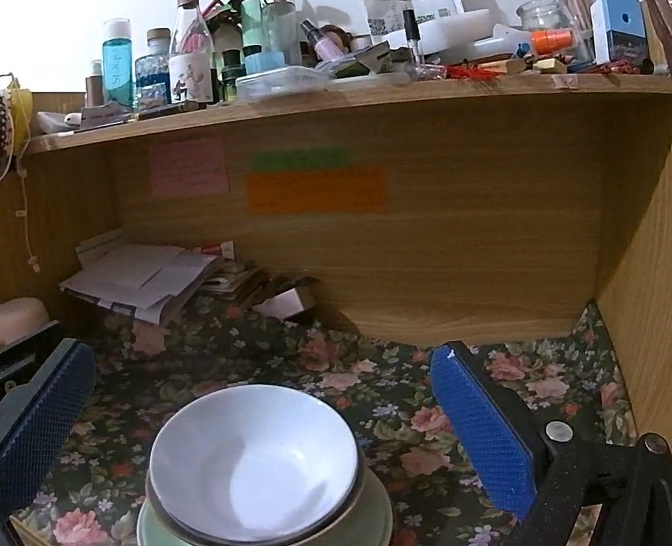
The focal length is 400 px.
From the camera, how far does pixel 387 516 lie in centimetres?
26.6

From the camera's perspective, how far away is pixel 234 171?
0.57 meters

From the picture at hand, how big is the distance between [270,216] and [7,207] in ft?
1.26

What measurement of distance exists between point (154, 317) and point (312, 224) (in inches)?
10.02

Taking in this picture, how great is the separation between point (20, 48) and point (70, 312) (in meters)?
0.65

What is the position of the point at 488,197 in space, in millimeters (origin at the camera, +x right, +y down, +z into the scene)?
(206, -94, 504)

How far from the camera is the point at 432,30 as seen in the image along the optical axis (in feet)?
0.99

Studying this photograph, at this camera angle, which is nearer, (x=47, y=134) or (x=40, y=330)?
(x=40, y=330)

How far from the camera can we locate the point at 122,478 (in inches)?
12.47

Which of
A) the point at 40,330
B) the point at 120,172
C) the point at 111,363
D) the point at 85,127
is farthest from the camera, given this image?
the point at 120,172

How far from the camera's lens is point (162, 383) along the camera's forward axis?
1.611 ft

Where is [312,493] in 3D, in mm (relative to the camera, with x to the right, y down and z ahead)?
(-10, 164, 268)

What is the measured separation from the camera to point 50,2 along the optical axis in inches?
21.53

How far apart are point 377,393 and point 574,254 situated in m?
0.33

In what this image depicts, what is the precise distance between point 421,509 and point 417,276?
0.33 m

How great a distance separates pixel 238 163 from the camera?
22.39 inches

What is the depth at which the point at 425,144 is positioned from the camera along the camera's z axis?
500 mm

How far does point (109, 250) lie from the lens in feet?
1.98

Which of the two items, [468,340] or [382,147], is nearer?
[382,147]

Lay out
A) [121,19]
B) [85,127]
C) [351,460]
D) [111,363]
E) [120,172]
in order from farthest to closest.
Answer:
1. [120,172]
2. [111,363]
3. [121,19]
4. [85,127]
5. [351,460]

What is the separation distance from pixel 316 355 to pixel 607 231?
43.7 cm

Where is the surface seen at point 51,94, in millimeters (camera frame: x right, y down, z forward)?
(-423, -269, 454)

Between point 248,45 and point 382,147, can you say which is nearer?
point 248,45
